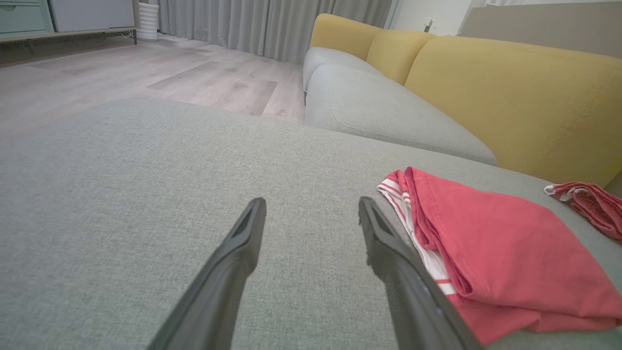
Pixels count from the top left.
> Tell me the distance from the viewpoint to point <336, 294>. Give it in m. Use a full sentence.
The camera is separated from point <336, 294> by 0.176 m.
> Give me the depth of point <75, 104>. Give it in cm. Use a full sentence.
The distance from the camera to point <75, 104> is 106.5 cm.
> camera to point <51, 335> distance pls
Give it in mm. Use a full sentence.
The z-distance from the camera to point <51, 335> is 122 mm.
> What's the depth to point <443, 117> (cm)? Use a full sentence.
From where the picture was taken, point <443, 117> is about 86.5 cm away.
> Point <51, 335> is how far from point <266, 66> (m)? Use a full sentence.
Measured in 3D, the distance from point <266, 66> to point <51, 335> is 3.031 m.
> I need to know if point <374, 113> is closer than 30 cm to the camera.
No
